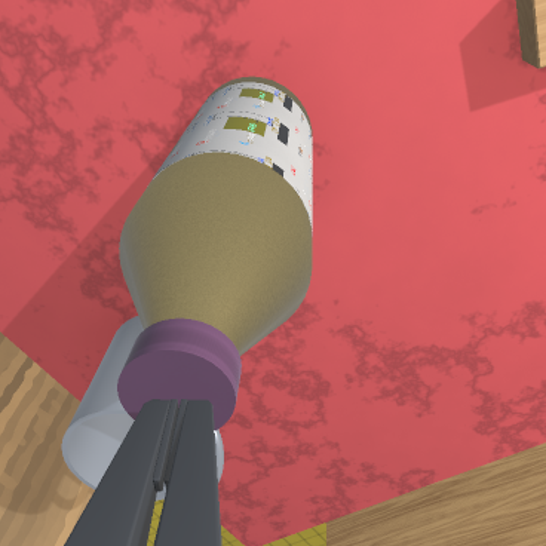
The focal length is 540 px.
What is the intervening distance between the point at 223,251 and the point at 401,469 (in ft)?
1.225

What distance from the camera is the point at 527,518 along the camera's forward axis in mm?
572

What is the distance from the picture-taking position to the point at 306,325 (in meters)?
0.392

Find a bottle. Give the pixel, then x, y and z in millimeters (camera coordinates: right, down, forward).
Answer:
(218, 245), at (-16, -8, 162)

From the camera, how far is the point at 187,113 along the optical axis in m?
0.319

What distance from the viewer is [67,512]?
2.298 feet

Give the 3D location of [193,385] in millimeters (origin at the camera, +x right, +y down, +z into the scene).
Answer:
(-20, 28, 136)

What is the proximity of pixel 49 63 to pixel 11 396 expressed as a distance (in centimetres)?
53.5

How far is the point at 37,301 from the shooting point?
1.297 feet

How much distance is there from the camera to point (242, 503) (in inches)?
19.71

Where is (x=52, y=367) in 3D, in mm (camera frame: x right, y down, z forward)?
(-170, 73, 427)

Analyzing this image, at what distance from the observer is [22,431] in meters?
0.704

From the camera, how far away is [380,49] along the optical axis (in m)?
0.295
